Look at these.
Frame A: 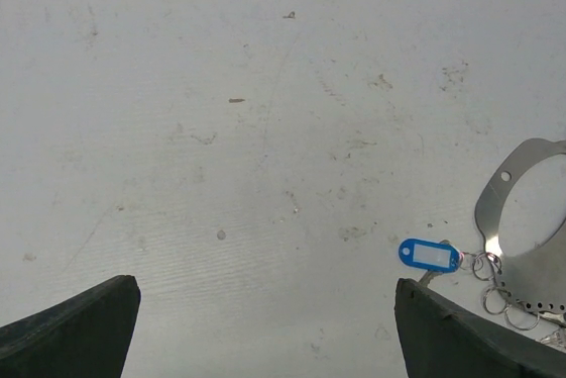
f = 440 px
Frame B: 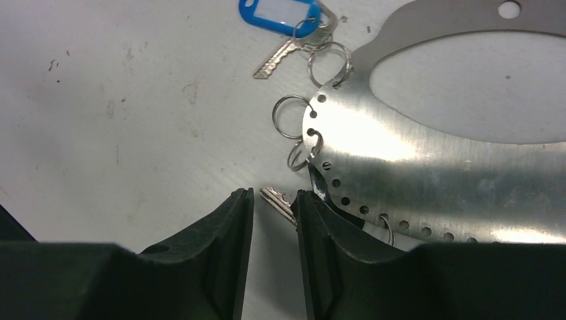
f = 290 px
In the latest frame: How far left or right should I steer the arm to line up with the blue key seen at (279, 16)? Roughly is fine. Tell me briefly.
It comes to 2 millimeters right.

